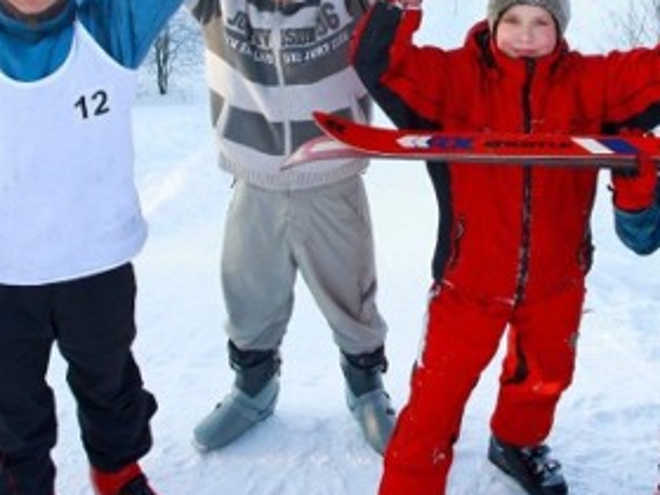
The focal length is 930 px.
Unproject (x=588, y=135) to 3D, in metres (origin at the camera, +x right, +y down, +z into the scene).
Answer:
(0.79, -0.34, 2.73)

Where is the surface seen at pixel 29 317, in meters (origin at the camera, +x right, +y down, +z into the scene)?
(-0.84, 0.18, 2.90)

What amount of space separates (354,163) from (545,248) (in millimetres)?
828

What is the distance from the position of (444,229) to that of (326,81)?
707 millimetres

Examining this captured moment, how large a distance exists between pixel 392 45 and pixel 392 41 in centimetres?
2

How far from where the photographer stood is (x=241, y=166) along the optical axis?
340 cm

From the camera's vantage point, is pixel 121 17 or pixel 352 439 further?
pixel 352 439

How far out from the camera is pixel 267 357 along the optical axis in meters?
3.78

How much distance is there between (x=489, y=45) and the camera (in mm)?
2884

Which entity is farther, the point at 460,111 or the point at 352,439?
the point at 352,439

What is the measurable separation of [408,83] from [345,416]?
164 centimetres

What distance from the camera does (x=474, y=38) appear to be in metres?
2.94

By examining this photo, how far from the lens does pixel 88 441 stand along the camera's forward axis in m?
3.26

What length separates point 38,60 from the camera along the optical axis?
262 cm

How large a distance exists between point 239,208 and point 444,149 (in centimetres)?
108

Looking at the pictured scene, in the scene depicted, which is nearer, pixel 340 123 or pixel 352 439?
pixel 340 123

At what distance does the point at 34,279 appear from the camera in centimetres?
279

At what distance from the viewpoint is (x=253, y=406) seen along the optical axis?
3840 mm

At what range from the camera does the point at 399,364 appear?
557cm

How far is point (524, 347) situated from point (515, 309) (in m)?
0.20

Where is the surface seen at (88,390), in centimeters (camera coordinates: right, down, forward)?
(-73, 42, 313)
